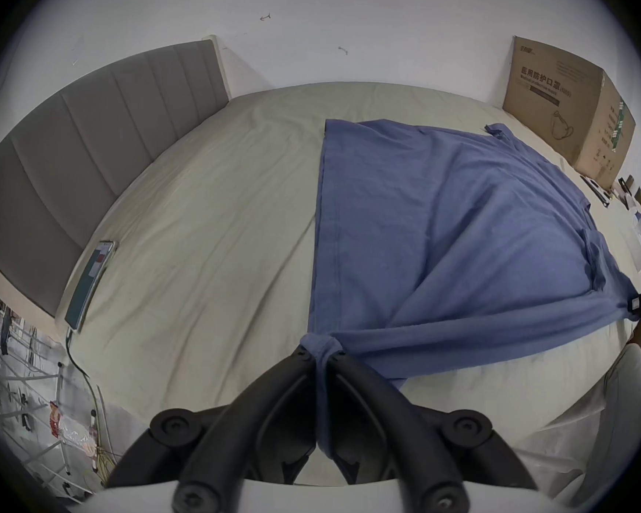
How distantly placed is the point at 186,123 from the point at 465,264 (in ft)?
2.82

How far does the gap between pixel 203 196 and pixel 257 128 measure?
9.96 inches

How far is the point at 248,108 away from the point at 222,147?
1.113ft

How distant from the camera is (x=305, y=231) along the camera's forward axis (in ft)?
0.70

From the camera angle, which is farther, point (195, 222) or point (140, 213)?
point (140, 213)

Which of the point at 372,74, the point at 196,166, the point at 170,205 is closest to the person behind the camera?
the point at 170,205

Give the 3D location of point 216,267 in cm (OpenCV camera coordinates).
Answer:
(-10.6, 1.2, 19.7)

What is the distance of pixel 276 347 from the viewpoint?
0.15 metres

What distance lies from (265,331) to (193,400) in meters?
0.09

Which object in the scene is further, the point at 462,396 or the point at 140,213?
the point at 140,213

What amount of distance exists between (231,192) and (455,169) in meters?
0.33

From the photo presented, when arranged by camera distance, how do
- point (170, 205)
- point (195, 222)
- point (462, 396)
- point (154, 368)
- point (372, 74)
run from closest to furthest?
point (462, 396) → point (154, 368) → point (195, 222) → point (170, 205) → point (372, 74)

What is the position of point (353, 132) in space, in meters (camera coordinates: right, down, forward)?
(0.057, -0.215, 0.320)

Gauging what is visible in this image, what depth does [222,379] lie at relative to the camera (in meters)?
0.13

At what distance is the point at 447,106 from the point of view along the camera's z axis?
502mm

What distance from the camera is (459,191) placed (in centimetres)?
22.1

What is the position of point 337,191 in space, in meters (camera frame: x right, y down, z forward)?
(0.021, -0.077, 0.240)

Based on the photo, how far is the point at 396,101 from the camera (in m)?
0.50

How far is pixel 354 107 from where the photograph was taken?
0.46m

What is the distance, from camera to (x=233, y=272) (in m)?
0.19

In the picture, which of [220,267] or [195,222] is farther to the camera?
[195,222]

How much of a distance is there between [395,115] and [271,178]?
37.1cm

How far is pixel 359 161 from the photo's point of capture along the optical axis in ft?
0.90
